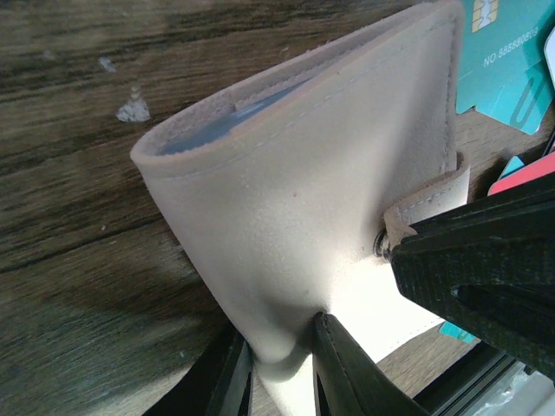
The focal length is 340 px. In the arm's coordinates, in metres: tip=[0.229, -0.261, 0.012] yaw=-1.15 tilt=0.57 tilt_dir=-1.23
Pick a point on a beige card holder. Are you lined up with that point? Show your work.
Beige card holder: at (274, 178)
Spot straight below the gripper: (283, 334)
Offset right in the picture ≈ -0.005 m
Offset up in the picture ≈ 0.049 m
Picture right, in the arm's axes = (cos(yaw), sin(yaw)) = (cos(-1.15), sin(-1.15)) = (0.408, -0.913)
Picture up, in the arm's axes = (-sin(yaw), cos(yaw)) = (0.913, 0.408)
Move = offset right * picture right + offset up * picture up = -0.005 * (0.408, -0.913) + 0.049 * (0.913, 0.408) = (0.043, 0.025) m
Target = tip + move = (0.229, -0.261) + (0.043, 0.025) = (0.272, -0.236) m
Length of the move = sqrt(0.043^2 + 0.025^2) = 0.050 m
Lined up (within 0.02 m)? 0.050 >= 0.02, so no
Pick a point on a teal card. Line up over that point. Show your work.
Teal card: at (504, 74)
Spot straight below the gripper: (283, 334)
Offset right in the picture ≈ 0.090 m
Offset up in the picture ≈ 0.063 m
Picture right, in the arm's axes = (cos(yaw), sin(yaw)) = (cos(-1.15), sin(-1.15)) = (0.408, -0.913)
Picture up, in the arm's axes = (-sin(yaw), cos(yaw)) = (0.913, 0.408)
Move = offset right * picture right + offset up * picture up = 0.090 * (0.408, -0.913) + 0.063 * (0.913, 0.408) = (0.094, -0.056) m
Target = tip + move = (0.229, -0.261) + (0.094, -0.056) = (0.323, -0.317) m
Length of the move = sqrt(0.094^2 + (-0.056)^2) = 0.109 m
Lined up already (within 0.02 m)? 0.109 >= 0.02, so no
